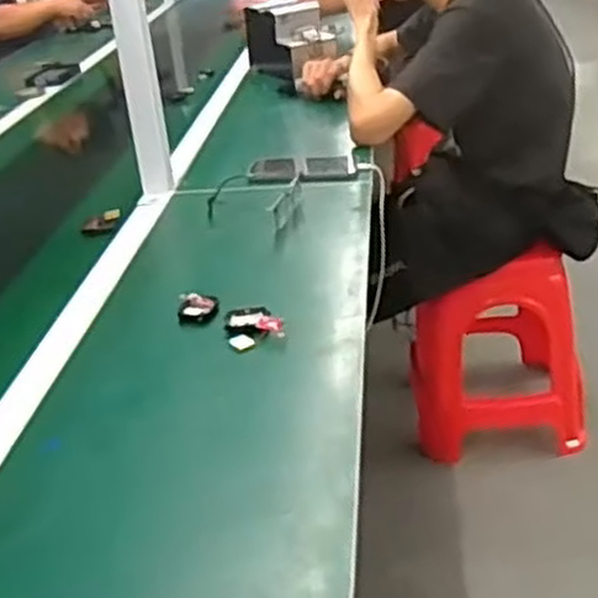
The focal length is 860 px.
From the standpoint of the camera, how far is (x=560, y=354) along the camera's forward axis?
5.240 ft

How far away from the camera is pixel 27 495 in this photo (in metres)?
0.674

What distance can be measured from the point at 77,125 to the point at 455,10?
4.980 feet

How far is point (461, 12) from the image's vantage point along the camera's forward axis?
1.315 metres

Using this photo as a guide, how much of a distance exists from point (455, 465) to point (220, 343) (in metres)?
0.941

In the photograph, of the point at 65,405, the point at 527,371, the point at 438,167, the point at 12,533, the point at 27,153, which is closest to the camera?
the point at 12,533

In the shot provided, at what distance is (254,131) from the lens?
1449 millimetres

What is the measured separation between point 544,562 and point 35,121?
5.816 feet

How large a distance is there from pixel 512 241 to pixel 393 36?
0.501 meters

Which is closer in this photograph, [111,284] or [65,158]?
[111,284]

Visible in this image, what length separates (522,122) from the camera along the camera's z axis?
1.434 metres

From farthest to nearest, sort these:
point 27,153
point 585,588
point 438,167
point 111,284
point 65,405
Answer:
1. point 27,153
2. point 438,167
3. point 585,588
4. point 111,284
5. point 65,405

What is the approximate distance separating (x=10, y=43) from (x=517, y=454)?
1.676 meters

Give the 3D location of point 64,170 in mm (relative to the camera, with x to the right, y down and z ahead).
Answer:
(-724, -397, 2635)

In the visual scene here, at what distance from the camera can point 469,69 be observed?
1.372 meters

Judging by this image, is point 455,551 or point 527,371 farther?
point 527,371

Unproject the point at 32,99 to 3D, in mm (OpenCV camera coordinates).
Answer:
(-516, -387, 1638)

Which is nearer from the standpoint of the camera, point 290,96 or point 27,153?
point 290,96

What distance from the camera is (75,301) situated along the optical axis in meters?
0.951

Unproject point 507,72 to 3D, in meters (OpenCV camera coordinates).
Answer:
(0.341, -0.371, 1.384)

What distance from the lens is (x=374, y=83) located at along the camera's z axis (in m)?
1.319

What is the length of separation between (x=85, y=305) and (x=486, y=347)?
1136 mm

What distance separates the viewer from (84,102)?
8.221 ft
